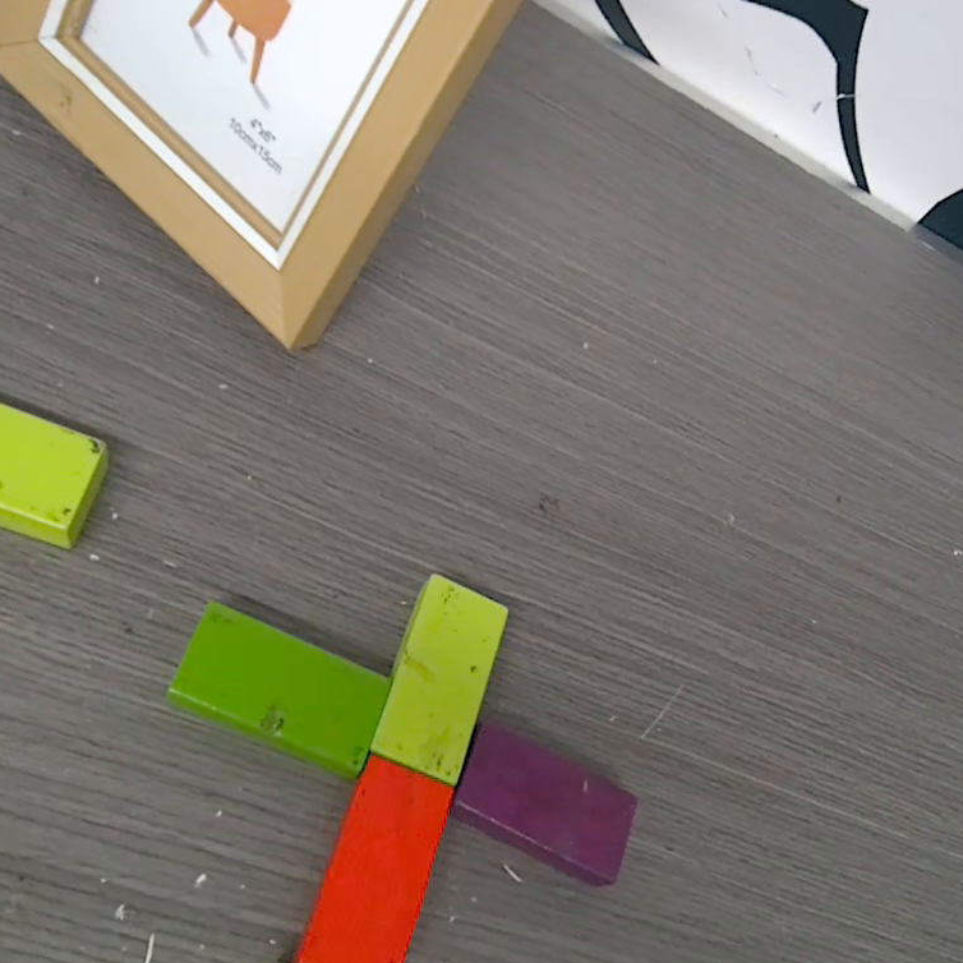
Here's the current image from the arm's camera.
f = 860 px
Tell me the width of the purple block near (531, 798) in the real world. Give it in centimetres. Round it. Leave out the unit.
3
wondering how long the purple block near (531, 798) is
Give it in centimetres. Round it. Leave out the unit.
6
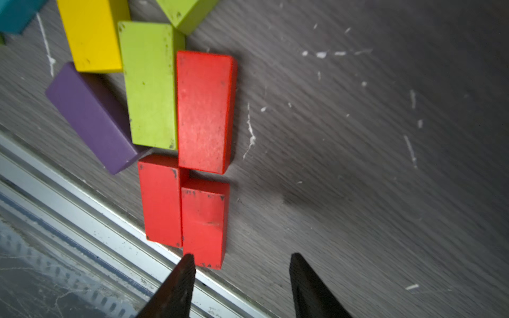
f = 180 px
Tell me the width of the red building block near (205, 195) in the real world. Give it in centimetres. Round it. Leave out the unit.
3
wondering how long the red building block near (205, 195) is
Give it in centimetres. Round it. Leave out the unit.
6
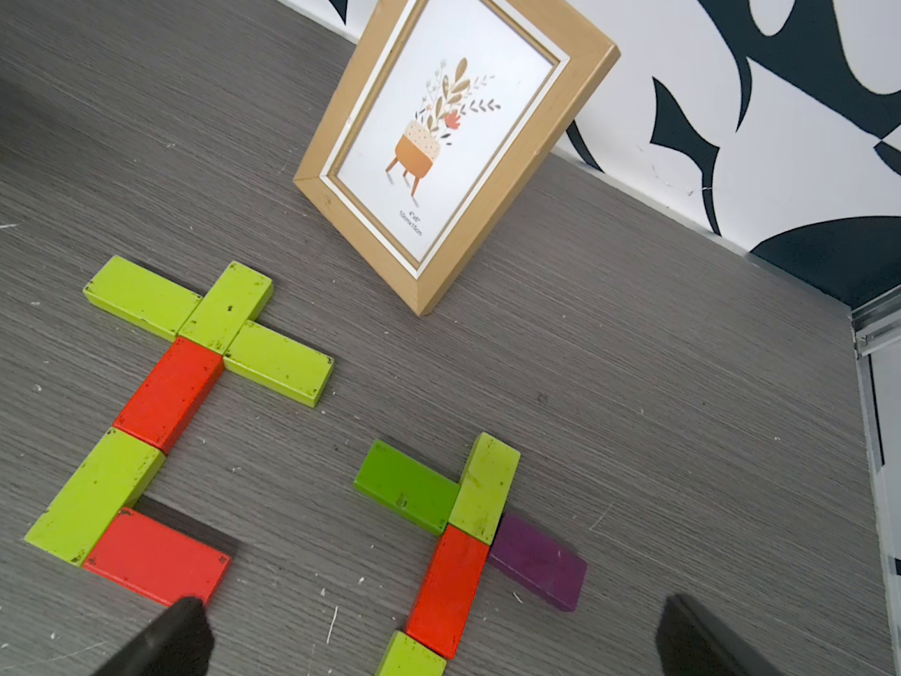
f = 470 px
wondering how long the red block near (149, 557) is
Give it in centimetres. Round it. Leave out the unit.
6
